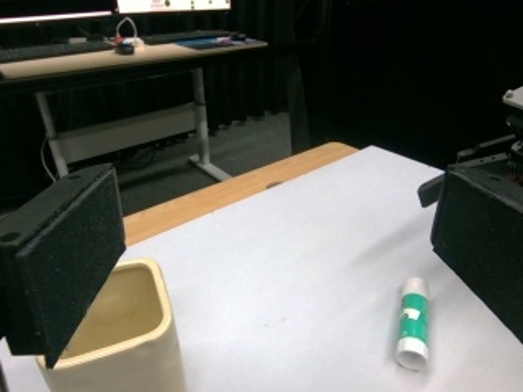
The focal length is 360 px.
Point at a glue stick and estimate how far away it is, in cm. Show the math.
Location: (412, 338)
Edge pixels: (401, 324), (427, 324)
Span in pixels = 427 − 401 = 26 px
Physical span ≈ 2.3 cm
Distance = focal length × physical span ÷ span in pixels = 360 × 2.3 ÷ 26 = 31.8 cm
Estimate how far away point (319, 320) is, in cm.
35.2
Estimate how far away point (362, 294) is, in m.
0.382
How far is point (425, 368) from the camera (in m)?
0.306
